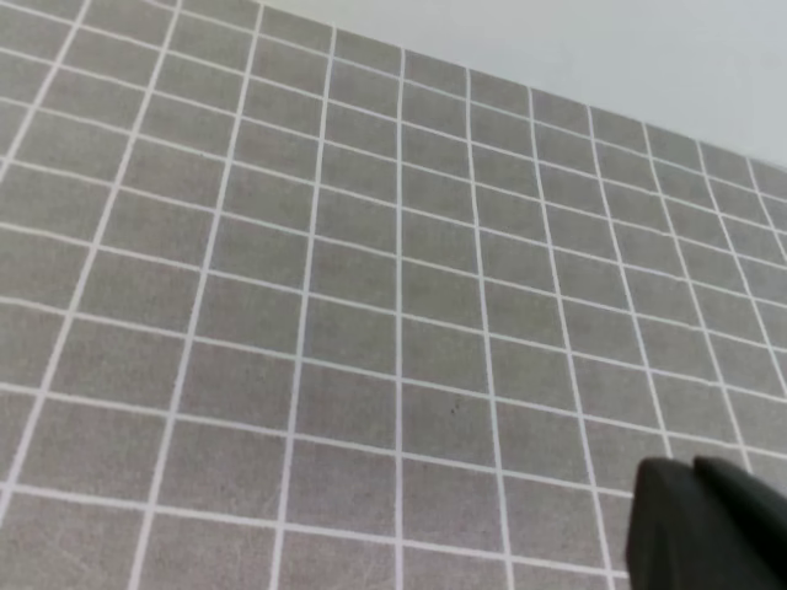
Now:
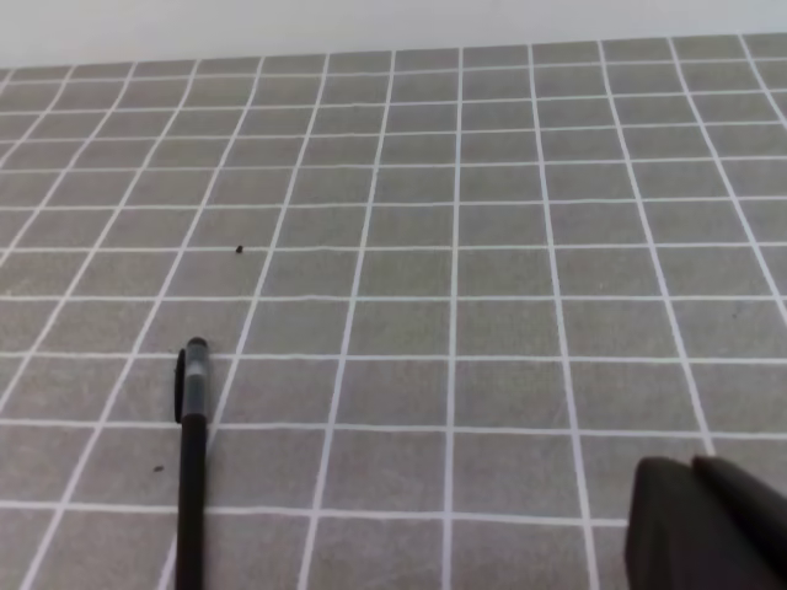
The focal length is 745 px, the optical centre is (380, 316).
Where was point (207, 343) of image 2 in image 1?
out of view
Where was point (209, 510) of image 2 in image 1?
out of view
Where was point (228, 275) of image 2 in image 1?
out of view
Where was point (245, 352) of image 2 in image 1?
out of view
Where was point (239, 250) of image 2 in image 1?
out of view
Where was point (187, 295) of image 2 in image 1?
out of view
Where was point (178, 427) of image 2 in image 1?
out of view
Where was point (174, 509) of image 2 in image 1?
out of view
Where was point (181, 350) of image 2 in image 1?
out of view
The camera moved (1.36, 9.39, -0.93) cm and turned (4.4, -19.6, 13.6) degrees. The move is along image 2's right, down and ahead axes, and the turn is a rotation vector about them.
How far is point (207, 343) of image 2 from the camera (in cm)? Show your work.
Match in image 1: out of view, so can't triangulate
Estimated depth ≈ 35.3 cm
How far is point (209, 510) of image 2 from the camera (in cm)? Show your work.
Match in image 1: out of view, so can't triangulate
Estimated depth ≈ 28.7 cm
